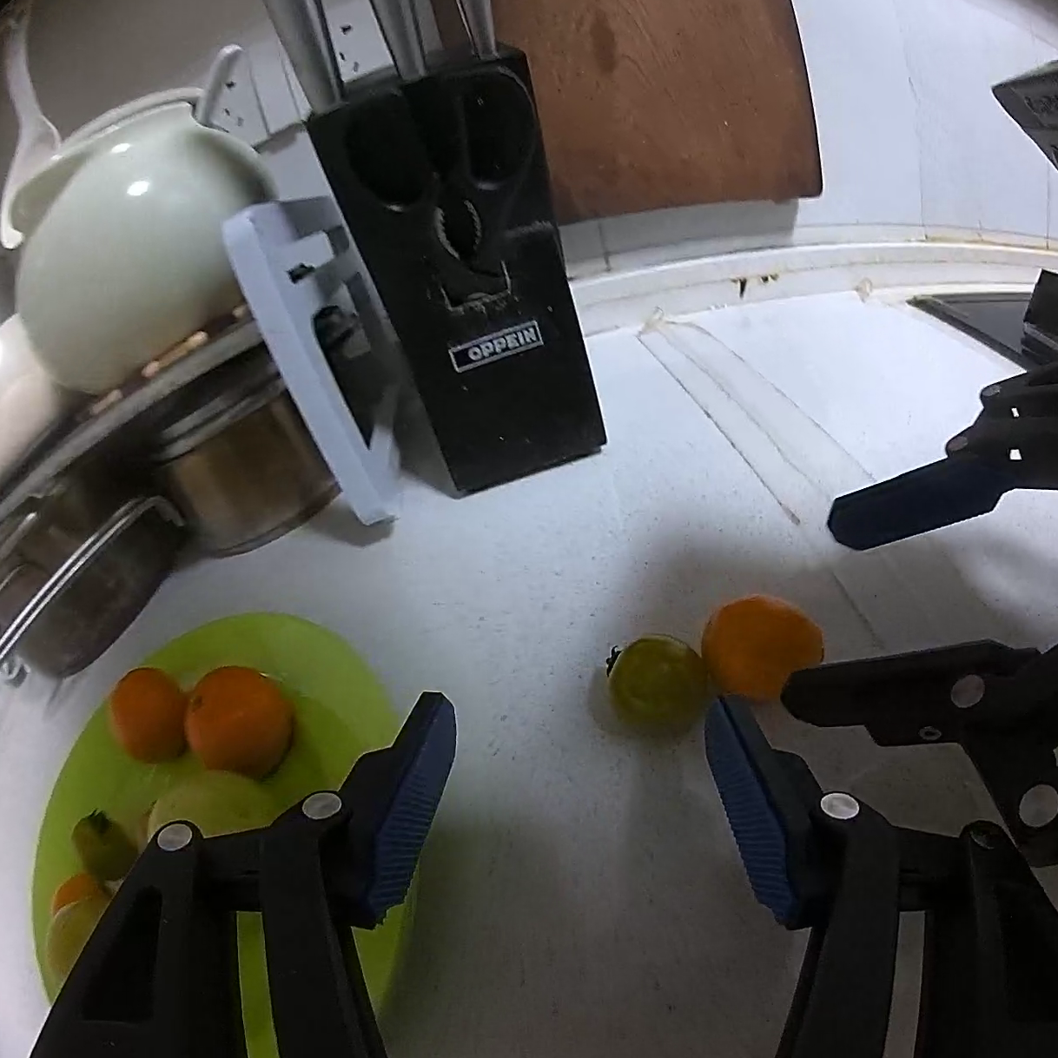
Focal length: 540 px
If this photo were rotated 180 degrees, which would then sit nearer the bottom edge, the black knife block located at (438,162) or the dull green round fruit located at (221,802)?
The black knife block.

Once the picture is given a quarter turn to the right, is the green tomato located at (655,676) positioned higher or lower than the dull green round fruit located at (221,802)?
Lower.

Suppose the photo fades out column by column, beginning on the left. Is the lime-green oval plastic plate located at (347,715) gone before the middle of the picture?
Yes.

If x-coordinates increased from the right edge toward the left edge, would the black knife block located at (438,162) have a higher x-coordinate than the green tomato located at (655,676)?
Yes.

